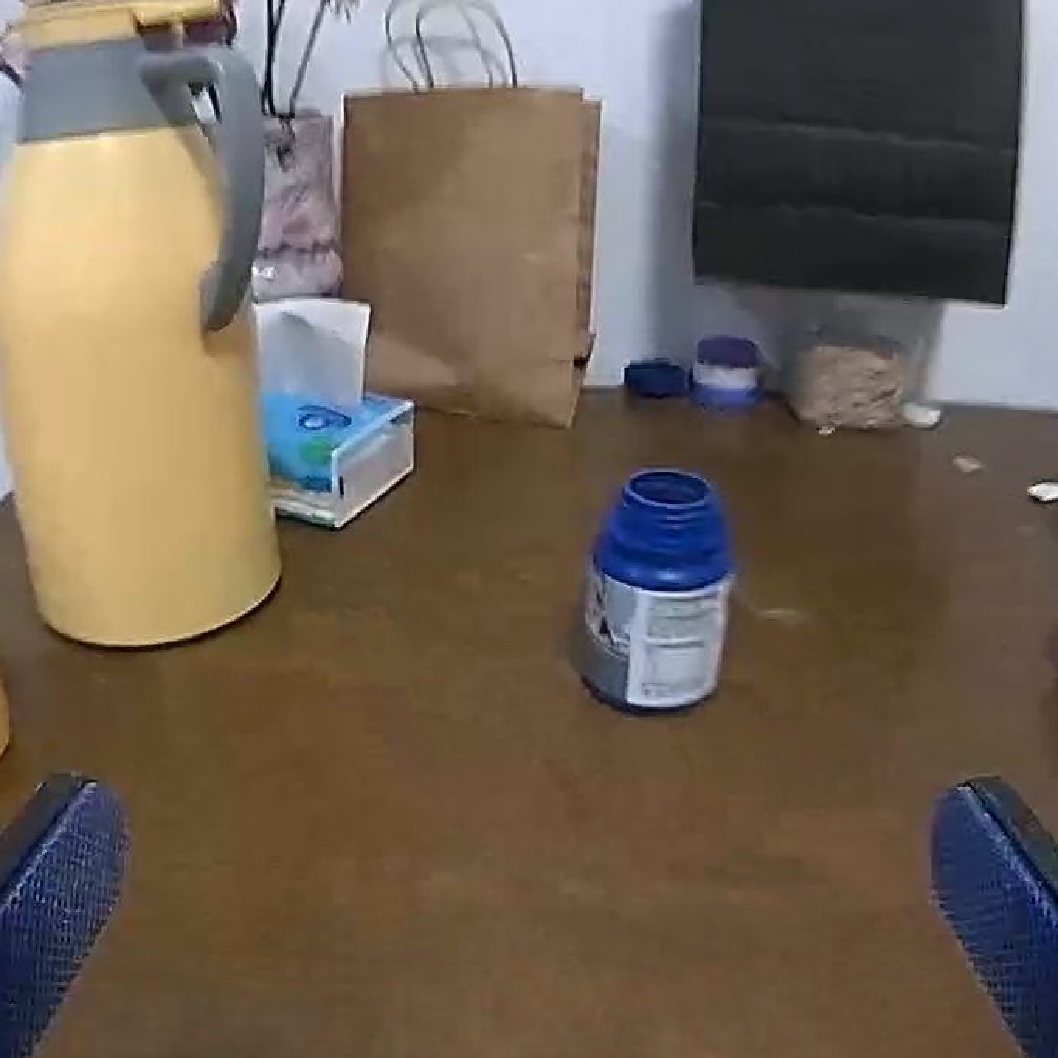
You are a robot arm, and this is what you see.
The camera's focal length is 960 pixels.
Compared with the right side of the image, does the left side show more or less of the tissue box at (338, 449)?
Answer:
More.
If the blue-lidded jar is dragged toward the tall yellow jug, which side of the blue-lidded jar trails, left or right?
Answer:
Right.
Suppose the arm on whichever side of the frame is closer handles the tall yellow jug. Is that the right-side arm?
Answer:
No.
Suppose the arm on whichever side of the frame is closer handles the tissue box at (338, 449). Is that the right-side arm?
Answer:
No.
